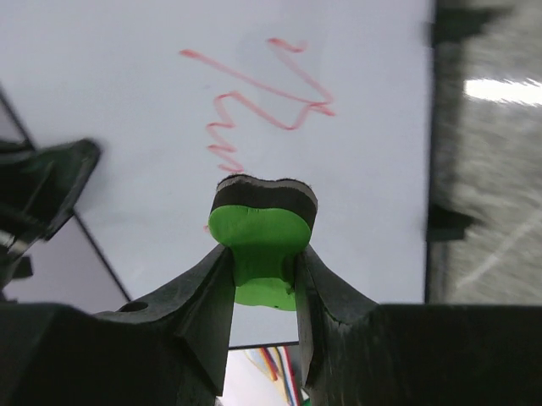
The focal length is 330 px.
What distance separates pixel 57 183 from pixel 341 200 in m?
0.226

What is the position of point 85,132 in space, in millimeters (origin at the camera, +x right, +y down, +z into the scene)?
(-161, -58, 277)

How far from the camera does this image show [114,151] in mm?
287

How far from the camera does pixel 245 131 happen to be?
268 mm

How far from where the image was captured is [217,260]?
106 mm

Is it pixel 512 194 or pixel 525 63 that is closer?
pixel 525 63

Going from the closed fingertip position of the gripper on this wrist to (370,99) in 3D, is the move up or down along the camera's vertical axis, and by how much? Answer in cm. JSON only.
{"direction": "up", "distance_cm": 9.0}

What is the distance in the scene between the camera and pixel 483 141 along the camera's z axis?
0.750ft

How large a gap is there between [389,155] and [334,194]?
0.053 metres

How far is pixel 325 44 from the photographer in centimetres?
22.3

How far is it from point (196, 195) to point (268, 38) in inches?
5.83

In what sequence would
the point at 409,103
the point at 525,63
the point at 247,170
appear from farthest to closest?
the point at 247,170 > the point at 409,103 > the point at 525,63

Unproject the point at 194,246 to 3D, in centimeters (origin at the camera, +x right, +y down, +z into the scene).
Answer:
(-8.2, 4.5, 32.8)

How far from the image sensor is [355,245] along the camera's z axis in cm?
29.0

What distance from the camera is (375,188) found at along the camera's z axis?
260 millimetres

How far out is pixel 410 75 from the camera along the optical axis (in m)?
0.218

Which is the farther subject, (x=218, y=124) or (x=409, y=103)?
(x=218, y=124)

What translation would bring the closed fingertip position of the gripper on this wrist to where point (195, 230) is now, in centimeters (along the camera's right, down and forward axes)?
(-7.4, 1.0, 17.2)

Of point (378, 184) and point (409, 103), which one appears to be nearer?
point (409, 103)

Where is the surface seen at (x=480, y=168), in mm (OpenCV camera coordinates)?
(147, -24, 239)

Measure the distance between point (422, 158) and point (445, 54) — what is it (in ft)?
0.232

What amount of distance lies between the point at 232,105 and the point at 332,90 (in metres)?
0.079

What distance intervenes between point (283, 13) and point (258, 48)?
0.092 feet

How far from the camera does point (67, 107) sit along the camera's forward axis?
0.270m

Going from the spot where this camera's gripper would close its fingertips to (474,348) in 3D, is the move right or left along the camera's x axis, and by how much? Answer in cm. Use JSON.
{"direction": "right", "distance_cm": 2.4}

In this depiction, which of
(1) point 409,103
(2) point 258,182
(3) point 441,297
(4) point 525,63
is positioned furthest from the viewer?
(3) point 441,297

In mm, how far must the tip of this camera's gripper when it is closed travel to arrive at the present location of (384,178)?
142
